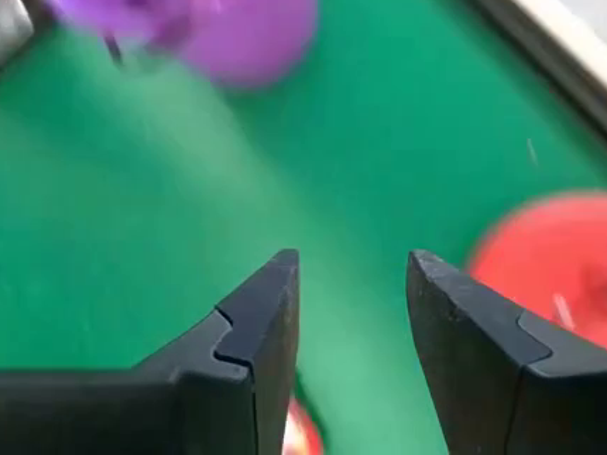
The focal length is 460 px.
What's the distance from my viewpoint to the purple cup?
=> Roughly 8.4 inches from the viewpoint.
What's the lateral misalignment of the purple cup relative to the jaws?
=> Around 2.4 inches left.
